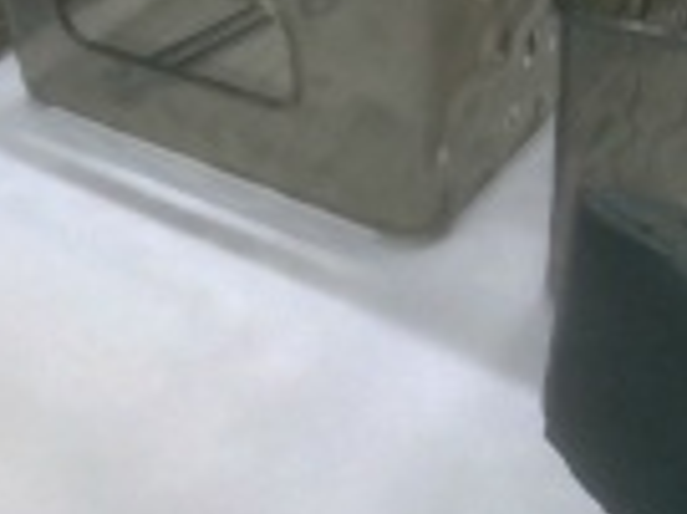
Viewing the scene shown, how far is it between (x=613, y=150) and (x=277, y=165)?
0.301ft

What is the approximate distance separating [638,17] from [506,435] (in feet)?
0.309

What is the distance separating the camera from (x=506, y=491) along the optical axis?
0.232 meters

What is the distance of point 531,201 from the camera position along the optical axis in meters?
0.298

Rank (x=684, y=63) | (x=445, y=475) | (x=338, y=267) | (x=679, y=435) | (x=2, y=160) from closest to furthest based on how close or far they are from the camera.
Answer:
1. (x=679, y=435)
2. (x=684, y=63)
3. (x=445, y=475)
4. (x=338, y=267)
5. (x=2, y=160)

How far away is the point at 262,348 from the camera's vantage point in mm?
262

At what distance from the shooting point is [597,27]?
219 mm

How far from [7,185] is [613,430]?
0.247m

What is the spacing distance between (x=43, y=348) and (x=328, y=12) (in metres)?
0.104

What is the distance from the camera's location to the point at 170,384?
0.835 ft

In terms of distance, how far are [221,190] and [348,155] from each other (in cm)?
4.6

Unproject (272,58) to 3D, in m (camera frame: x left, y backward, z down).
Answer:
(0.019, -0.288, -0.051)

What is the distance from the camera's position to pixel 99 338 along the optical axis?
266mm

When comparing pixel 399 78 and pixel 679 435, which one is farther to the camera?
pixel 399 78

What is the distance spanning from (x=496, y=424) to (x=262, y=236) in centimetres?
8.0

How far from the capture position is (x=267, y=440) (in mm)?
242

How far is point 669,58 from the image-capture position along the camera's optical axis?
214 mm

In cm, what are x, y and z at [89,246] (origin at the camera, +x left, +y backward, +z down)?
(6.8, -29.1, -0.2)

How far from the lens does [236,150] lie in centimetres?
30.1

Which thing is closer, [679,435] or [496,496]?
[679,435]

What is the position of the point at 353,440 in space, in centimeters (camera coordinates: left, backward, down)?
(-0.1, -24.2, 3.8)

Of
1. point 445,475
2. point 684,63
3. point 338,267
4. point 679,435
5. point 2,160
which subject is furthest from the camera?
point 2,160

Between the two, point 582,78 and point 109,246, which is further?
point 109,246
